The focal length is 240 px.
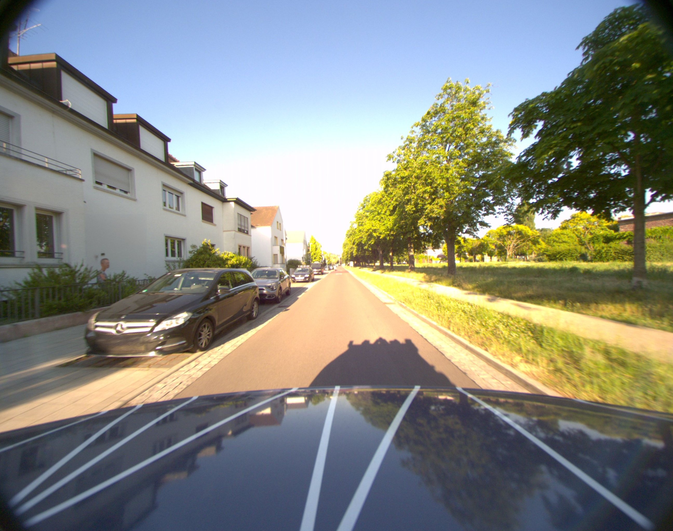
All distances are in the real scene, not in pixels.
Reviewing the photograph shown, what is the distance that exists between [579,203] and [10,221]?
20.0 m

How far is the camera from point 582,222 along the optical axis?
42265 millimetres

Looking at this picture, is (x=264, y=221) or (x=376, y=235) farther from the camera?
(x=264, y=221)

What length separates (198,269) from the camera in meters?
14.0

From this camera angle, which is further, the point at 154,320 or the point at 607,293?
the point at 607,293

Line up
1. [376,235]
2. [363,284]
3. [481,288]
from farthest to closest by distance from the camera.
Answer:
[376,235]
[363,284]
[481,288]

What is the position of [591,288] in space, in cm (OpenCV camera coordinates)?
(912, 73, 849)

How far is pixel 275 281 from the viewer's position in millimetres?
10734

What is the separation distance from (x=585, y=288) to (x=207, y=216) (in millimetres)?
21973

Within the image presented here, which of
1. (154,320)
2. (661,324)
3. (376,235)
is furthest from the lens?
(376,235)

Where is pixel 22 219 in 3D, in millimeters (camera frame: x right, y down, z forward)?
(-9143, -1403, 6852)

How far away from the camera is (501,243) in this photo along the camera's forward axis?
189ft

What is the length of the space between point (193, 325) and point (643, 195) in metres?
11.2

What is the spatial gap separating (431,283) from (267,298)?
34.5 ft

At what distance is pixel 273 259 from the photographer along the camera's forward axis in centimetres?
3583

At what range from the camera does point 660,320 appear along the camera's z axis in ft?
16.2

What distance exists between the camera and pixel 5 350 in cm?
487

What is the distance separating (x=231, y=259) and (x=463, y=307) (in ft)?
49.3

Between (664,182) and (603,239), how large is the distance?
37317 mm

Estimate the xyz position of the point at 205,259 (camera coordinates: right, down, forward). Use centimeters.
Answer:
(-770, -50, 1372)

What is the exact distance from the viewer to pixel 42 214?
7.35 m

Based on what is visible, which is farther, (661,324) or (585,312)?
(585,312)

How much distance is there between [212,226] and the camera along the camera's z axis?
739 inches
